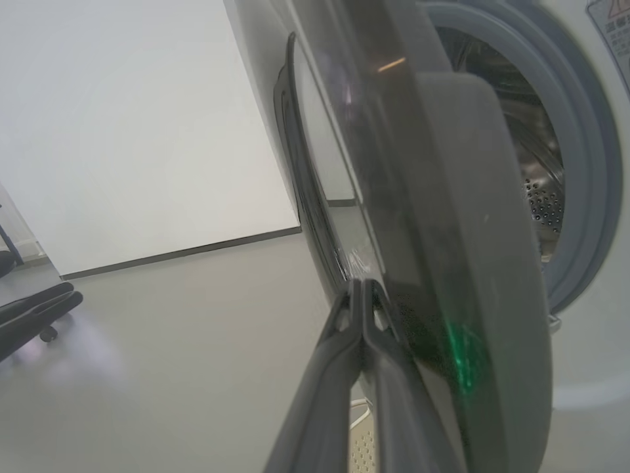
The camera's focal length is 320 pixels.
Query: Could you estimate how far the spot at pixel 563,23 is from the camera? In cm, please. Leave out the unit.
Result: 18.2
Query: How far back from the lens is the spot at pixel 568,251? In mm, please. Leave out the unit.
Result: 228
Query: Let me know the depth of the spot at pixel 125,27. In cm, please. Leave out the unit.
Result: 163.6
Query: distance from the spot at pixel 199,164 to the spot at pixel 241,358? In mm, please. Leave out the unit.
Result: 1118
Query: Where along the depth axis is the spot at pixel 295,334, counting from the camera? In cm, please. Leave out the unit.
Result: 102.5
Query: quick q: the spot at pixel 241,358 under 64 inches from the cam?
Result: Yes.
